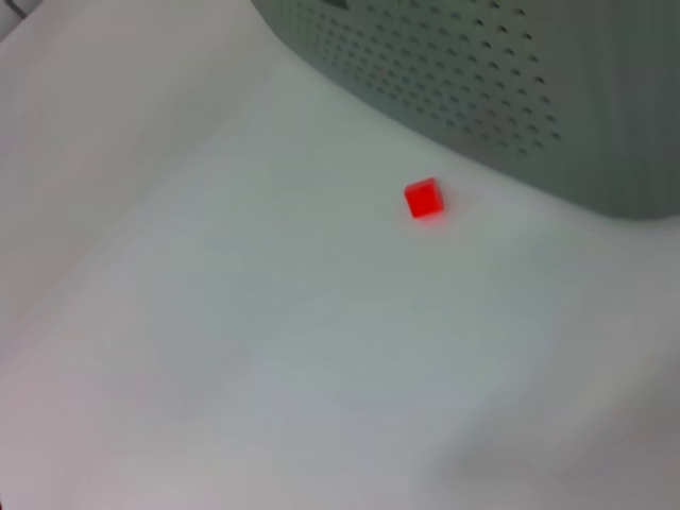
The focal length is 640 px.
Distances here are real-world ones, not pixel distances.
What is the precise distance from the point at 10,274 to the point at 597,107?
0.42 meters

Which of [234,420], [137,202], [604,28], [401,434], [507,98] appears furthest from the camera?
[137,202]

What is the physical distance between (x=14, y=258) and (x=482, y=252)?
13.99 inches

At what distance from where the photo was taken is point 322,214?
0.36 m

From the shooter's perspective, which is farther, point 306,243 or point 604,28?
point 306,243

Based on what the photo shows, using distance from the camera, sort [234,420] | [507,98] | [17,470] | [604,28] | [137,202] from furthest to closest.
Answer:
[137,202] > [17,470] > [234,420] > [507,98] > [604,28]

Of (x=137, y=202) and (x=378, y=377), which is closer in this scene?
(x=378, y=377)

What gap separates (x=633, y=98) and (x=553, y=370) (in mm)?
114

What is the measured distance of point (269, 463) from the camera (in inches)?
11.99

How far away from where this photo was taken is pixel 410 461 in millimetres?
275

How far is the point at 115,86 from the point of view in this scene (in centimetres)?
53.4

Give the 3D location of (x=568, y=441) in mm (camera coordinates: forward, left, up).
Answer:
(250, -86, -71)

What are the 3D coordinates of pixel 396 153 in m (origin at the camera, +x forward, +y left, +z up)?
(0.360, -0.028, 0.058)

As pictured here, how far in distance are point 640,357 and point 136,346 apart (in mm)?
270

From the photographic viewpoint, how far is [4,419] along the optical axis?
401 millimetres

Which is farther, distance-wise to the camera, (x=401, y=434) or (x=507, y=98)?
(x=401, y=434)

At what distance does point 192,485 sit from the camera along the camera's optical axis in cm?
31.8

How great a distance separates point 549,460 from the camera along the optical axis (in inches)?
9.85

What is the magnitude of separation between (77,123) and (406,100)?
0.33m

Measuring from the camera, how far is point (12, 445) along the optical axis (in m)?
0.39

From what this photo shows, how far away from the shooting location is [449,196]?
13.01 inches

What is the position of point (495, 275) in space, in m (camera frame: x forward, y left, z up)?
(0.297, -0.069, -0.008)

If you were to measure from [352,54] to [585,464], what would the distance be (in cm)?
21.5
